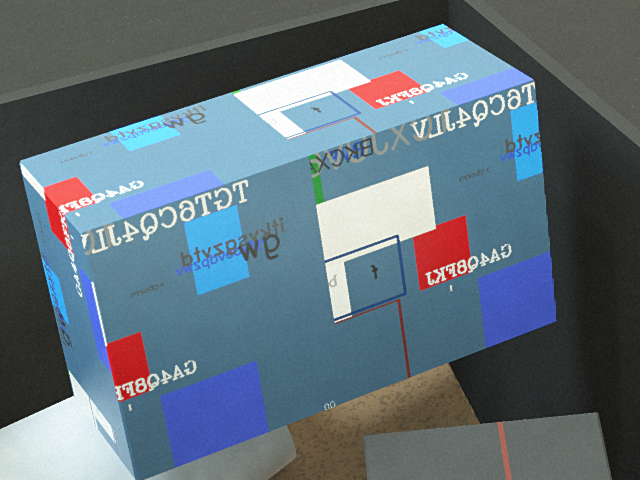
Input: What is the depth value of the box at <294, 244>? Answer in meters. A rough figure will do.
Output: It's about 0.67 m away.
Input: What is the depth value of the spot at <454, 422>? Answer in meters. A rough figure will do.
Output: It's about 0.77 m away.
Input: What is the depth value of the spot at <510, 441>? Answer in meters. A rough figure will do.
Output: It's about 0.68 m away.
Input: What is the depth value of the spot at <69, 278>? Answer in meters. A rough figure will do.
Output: It's about 0.67 m away.
